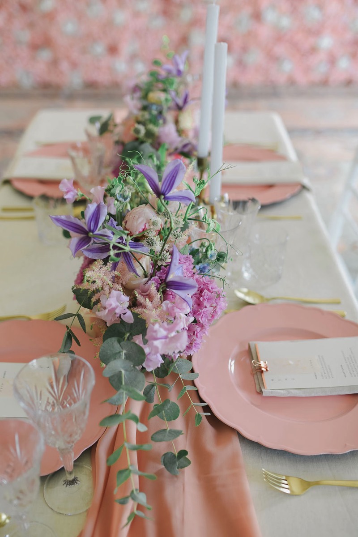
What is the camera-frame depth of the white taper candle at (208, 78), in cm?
116.4
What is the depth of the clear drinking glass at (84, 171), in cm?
141.4
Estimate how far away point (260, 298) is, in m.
1.124
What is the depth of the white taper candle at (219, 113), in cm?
106.6
